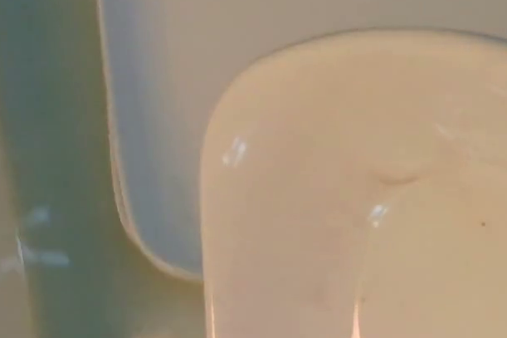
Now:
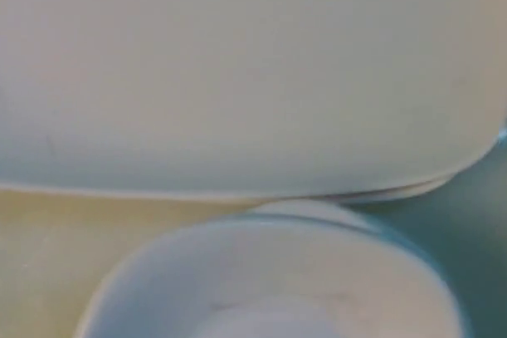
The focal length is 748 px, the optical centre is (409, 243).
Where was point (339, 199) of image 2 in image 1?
out of view
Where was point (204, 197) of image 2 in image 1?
hidden
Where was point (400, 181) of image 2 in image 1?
out of view
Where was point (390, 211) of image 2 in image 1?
out of view
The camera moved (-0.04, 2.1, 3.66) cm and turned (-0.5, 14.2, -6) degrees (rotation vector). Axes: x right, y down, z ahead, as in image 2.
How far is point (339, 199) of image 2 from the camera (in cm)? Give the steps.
Match in image 1: out of view, so can't triangulate
Estimated depth ≈ 27.2 cm
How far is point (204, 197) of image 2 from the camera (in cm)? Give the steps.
Match in image 1: hidden, so can't triangulate
Estimated depth ≈ 26.2 cm
